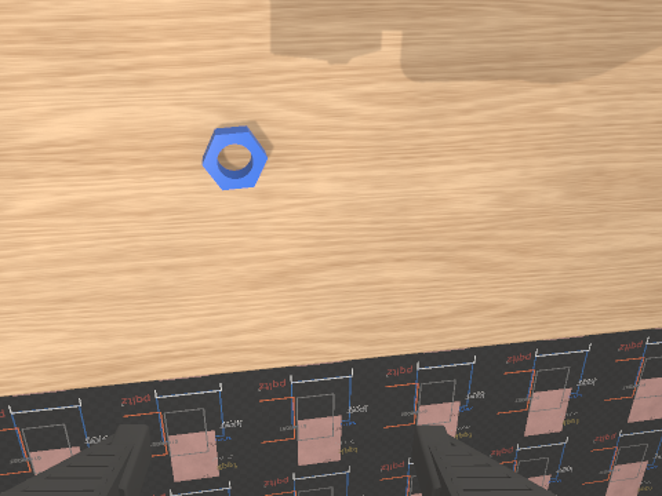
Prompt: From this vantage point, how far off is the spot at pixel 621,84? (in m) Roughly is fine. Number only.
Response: 0.43

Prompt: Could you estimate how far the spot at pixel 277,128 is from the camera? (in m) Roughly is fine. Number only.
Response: 0.39

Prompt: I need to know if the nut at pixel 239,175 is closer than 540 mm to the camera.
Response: Yes.

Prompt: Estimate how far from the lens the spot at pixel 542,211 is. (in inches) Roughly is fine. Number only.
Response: 18

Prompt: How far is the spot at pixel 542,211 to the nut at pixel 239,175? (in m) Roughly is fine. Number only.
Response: 0.25

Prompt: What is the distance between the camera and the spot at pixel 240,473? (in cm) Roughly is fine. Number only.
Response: 176

